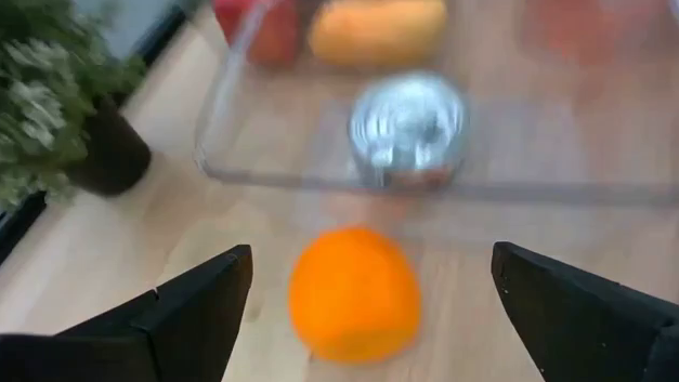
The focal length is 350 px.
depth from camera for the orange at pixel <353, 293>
6.9 in.
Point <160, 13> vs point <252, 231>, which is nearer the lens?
Point <252, 231>.
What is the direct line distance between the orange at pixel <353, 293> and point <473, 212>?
4.7 in.
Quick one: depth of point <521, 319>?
3.6 in.
